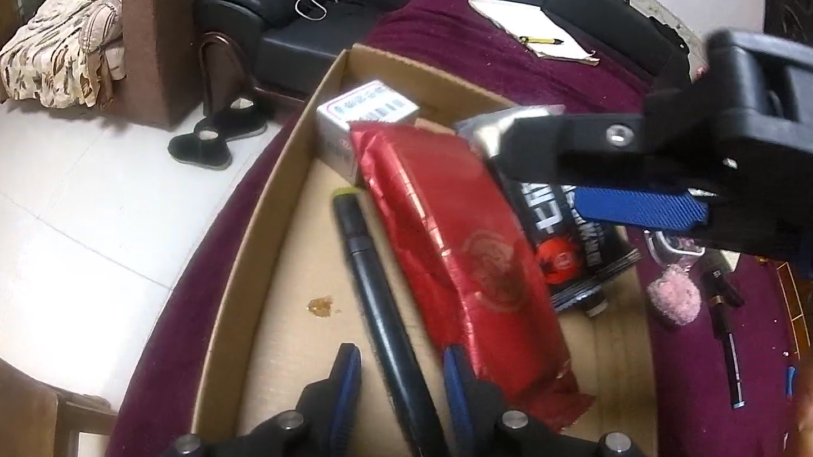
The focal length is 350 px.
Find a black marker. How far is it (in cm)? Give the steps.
Location: (387, 334)
Endpoints: (373, 347), (408, 335)
Size in the image = √((408 − 373)² + (347 − 335)²) = 37 px
Actual size ≈ 1.5 cm
Distance from the camera = focal length × actual size ÷ size in the image = 350 × 1.5 ÷ 37 = 14.2 cm
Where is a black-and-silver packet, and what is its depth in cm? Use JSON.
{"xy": [573, 244], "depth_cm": 16.5}
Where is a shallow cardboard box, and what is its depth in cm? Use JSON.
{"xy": [247, 278], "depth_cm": 12.1}
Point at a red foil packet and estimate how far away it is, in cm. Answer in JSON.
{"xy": [449, 244], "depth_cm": 14.1}
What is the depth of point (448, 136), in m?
0.181
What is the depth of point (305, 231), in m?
0.164
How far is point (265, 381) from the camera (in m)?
0.128
